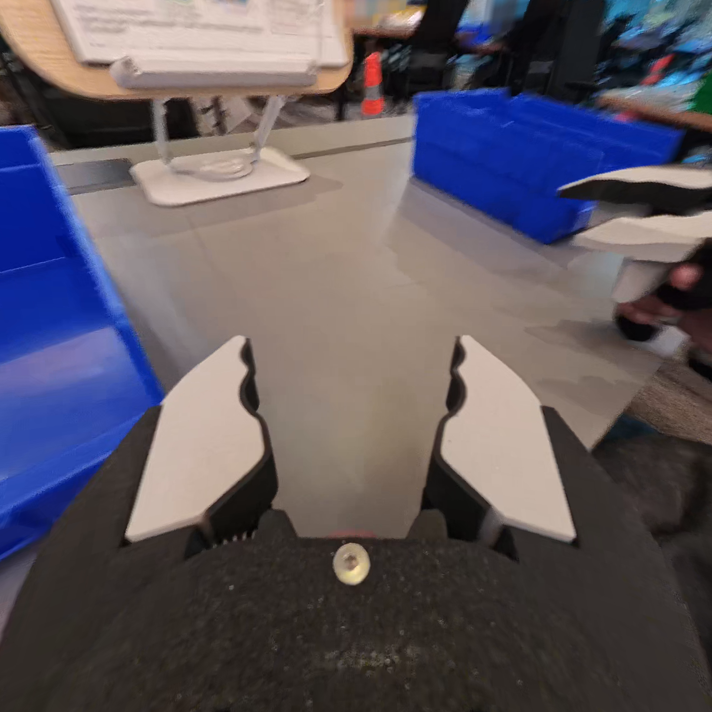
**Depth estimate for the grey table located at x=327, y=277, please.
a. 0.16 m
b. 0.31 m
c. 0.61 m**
b

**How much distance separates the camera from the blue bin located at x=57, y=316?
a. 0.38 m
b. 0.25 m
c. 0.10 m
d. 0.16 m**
b

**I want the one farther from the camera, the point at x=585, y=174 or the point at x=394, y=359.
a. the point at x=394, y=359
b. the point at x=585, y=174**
b

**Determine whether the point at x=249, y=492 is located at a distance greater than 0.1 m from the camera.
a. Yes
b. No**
b

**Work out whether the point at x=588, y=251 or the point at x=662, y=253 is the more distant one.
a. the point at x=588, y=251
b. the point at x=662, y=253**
a

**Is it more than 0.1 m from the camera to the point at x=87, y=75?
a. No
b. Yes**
b

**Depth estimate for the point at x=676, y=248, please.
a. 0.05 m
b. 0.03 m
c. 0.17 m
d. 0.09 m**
c

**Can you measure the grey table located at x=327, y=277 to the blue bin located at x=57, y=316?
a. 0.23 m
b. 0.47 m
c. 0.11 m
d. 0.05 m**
a

